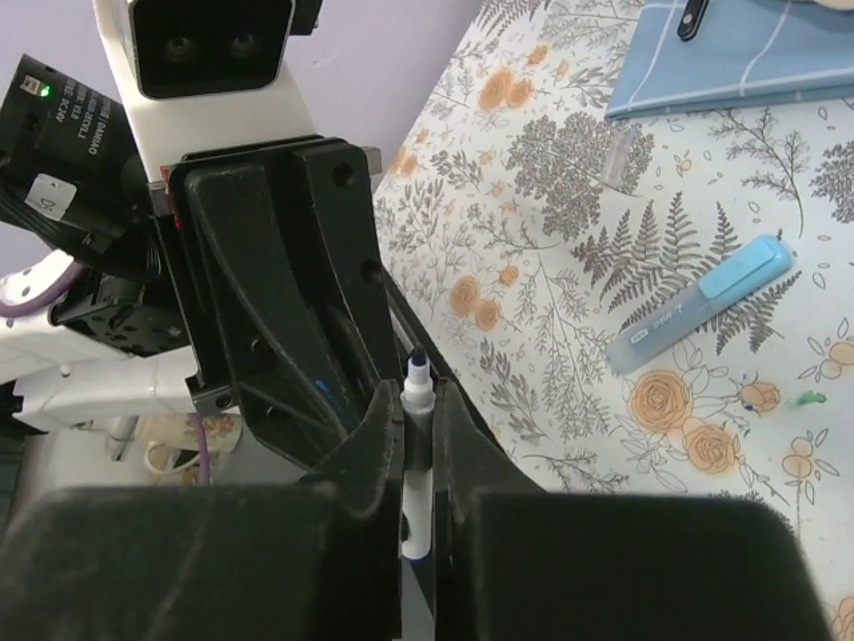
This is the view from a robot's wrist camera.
Operator: Give me the side offset to the blue marker at pixel (763,259), measured from the fingertips.
Robot: 18 centimeters to the right
Operator: how much further forward from fingertips to the blue marker at pixel (763,259)
Robot: 13 centimeters
Operator: the depth at the white pen at pixel (419,397)?
Robot: 12 centimeters
